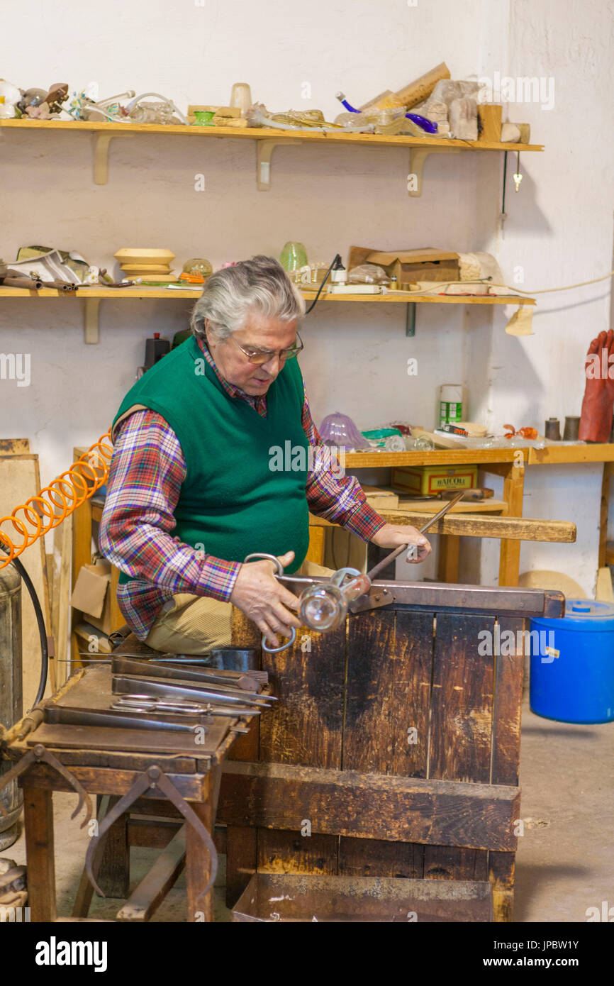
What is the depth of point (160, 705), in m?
2.07
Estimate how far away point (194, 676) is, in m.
2.21
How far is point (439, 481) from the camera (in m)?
4.38
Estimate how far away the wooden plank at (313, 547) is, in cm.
399.8
